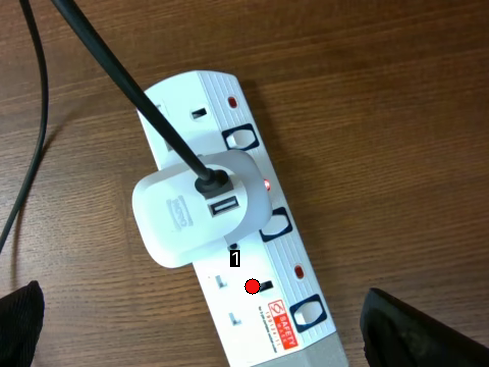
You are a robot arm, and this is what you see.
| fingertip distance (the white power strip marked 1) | 10 cm |
